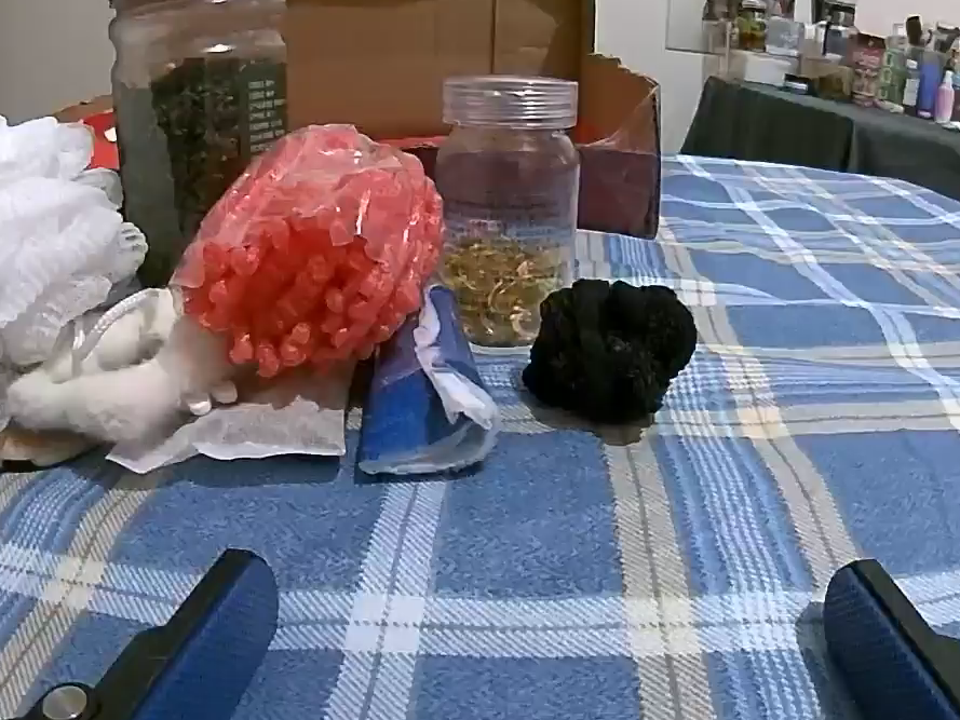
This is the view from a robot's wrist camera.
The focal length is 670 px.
Q1. Determine the physical width of the black scrunchie located at <609, 354>. (Unit: inches) Tell me briefly.
A1. Best guess: 1.4 inches.

Q2. What's the distance to the black scrunchie located at <609, 354> from the camera position in inches? Answer in a sentence.
A2. The camera is 6.0 inches from the black scrunchie located at <609, 354>.

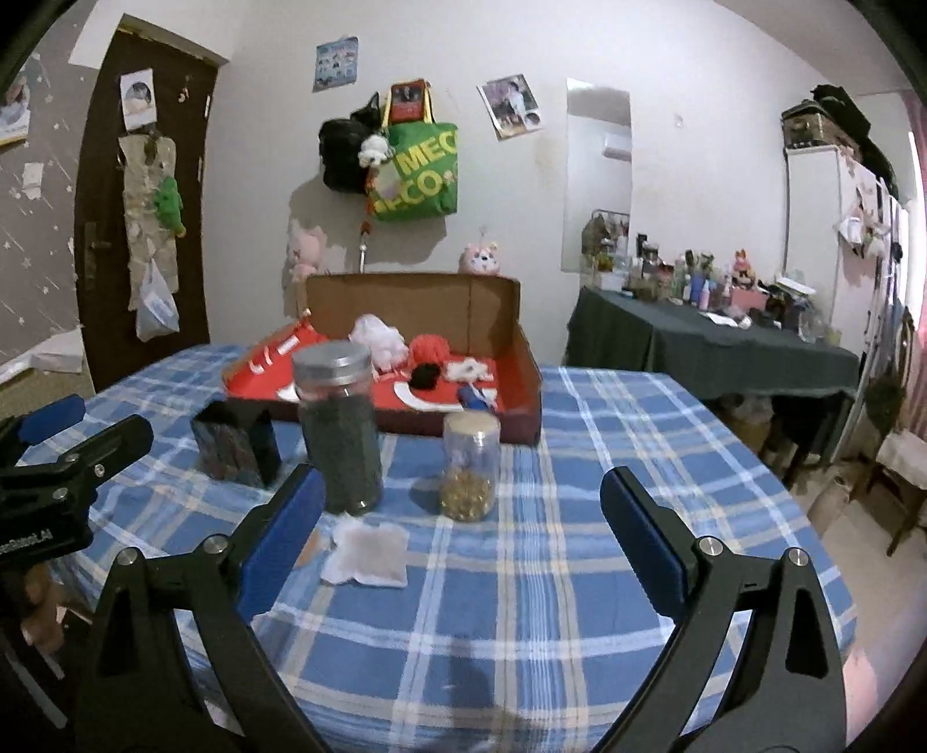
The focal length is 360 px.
Q3. Determine the physical width of the smaller jar located at <471, 432>. (Unit: inches) Tell me briefly.
A3. Best guess: 1.6 inches.

Q4. What's the distance to the smaller jar located at <471, 432> from the camera position in inches? Answer in a sentence.
A4. The camera is 9.4 inches from the smaller jar located at <471, 432>.

